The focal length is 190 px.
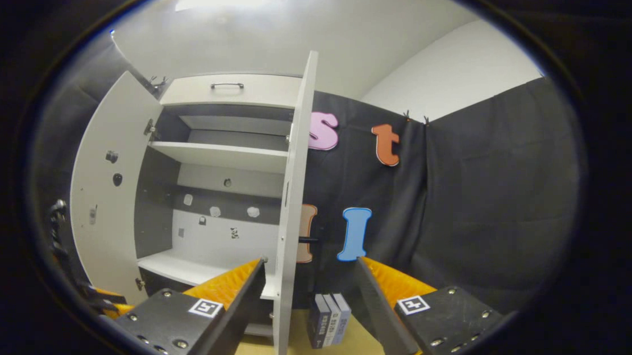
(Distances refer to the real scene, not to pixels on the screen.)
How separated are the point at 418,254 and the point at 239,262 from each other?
0.89 m

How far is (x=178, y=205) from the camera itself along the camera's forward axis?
1.982 ft

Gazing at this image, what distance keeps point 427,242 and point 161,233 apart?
48.18 inches

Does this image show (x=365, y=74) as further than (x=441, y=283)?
Yes

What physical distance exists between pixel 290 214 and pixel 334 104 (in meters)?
0.87

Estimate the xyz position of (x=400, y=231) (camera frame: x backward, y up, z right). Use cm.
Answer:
(-81.2, -30.7, 43.8)

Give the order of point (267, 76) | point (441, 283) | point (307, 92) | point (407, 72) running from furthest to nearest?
point (407, 72), point (441, 283), point (267, 76), point (307, 92)

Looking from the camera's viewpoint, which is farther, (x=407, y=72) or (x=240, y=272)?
(x=407, y=72)

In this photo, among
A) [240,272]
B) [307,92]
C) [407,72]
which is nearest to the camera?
[240,272]

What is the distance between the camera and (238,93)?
447 mm

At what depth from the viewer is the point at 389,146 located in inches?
35.04

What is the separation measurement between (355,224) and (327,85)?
1.70 meters

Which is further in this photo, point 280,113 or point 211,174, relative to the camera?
point 211,174

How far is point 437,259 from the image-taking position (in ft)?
2.15

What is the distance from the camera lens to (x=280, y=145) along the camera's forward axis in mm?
728

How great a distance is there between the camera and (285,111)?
0.50 metres

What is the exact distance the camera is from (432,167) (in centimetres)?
84.1

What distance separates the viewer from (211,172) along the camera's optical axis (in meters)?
0.66

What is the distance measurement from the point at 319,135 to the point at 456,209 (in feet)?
2.54

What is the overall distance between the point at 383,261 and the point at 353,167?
1.866ft

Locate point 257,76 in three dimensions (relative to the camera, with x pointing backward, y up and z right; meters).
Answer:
(-0.473, 0.368, -0.182)

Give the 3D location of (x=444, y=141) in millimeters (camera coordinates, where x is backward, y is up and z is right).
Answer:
(-783, 231, 695)

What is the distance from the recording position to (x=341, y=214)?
80.4 centimetres
